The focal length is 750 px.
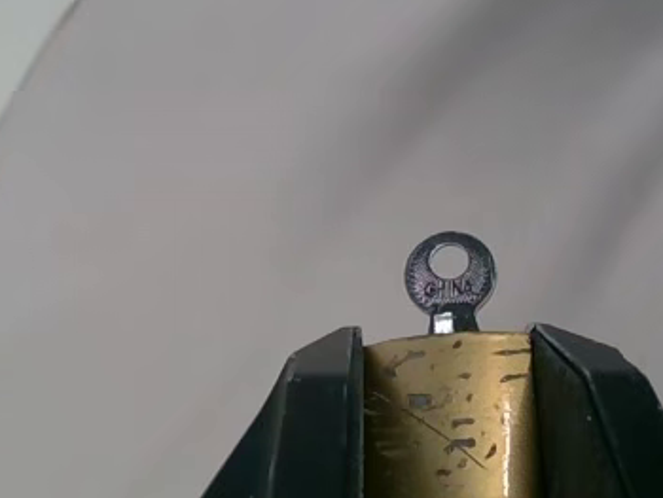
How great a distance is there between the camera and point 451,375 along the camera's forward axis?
0.090m

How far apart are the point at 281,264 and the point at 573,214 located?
81 mm

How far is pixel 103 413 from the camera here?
0.182 metres

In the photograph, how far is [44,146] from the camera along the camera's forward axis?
0.824ft

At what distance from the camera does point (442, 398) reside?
0.089 m

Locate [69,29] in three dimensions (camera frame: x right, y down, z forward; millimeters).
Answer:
(-99, -83, 294)

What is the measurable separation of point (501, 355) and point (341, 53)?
0.187 meters

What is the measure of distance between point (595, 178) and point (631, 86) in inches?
1.77

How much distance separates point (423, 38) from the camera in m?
0.263

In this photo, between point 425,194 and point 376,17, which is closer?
point 425,194

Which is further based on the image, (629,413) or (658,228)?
(658,228)

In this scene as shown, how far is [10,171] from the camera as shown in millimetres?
246

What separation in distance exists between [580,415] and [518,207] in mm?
141

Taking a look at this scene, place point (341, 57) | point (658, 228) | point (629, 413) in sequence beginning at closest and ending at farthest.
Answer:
point (629, 413), point (658, 228), point (341, 57)

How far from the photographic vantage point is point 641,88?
23.6 cm

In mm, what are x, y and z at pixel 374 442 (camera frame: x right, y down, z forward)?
(5, 24, 89)

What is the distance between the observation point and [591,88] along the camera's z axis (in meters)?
0.239

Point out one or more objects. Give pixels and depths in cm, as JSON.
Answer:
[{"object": "key", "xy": [451, 281], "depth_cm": 10.2}, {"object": "brass padlock", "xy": [451, 426], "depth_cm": 8.7}]
